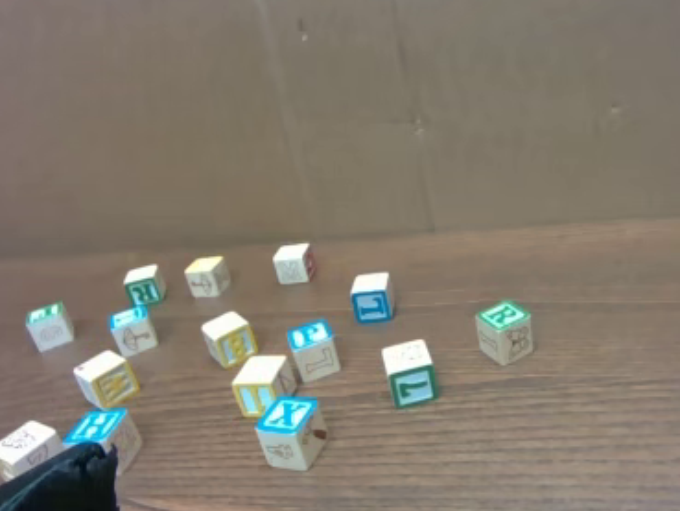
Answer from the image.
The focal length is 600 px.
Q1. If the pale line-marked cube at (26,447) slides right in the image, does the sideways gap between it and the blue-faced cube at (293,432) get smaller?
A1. yes

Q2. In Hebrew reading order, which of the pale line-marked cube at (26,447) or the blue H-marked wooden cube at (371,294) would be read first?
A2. the blue H-marked wooden cube

